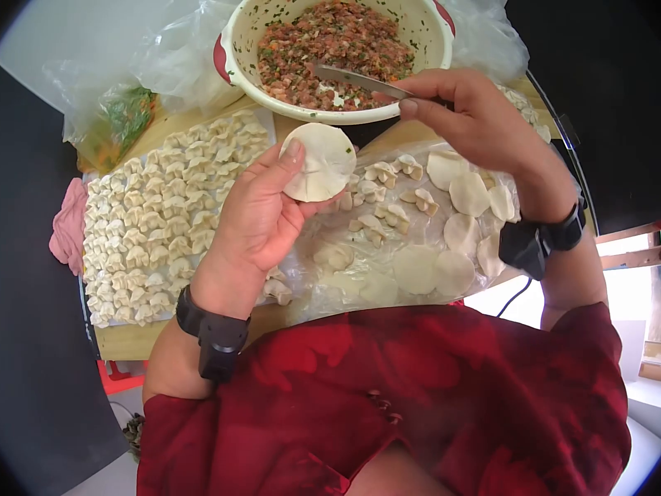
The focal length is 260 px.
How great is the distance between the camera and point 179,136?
34.2cm

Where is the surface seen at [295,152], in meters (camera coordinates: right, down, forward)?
(-0.030, -0.082, 0.206)

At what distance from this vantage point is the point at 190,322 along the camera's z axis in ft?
0.64

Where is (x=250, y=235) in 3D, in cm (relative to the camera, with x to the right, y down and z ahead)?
(-6.3, -1.0, 19.5)

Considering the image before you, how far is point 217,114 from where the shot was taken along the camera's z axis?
385 millimetres

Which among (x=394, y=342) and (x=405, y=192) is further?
(x=405, y=192)

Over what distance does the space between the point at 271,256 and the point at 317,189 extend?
0.07 metres

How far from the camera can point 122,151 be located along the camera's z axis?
0.37 metres

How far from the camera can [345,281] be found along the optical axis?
33.7 cm

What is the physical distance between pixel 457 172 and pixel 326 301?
0.27m

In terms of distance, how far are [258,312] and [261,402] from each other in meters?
0.17

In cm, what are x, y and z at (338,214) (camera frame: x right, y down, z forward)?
(1.1, -4.6, 34.8)

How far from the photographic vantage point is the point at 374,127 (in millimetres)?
352

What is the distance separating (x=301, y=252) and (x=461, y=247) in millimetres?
226

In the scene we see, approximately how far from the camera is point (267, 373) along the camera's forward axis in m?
0.21

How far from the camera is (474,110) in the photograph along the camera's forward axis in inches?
5.33

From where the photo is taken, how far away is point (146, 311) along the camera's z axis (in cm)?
31.1

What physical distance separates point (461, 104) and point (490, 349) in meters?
0.20

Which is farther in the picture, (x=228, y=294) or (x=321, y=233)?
(x=321, y=233)

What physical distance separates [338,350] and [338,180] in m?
0.15
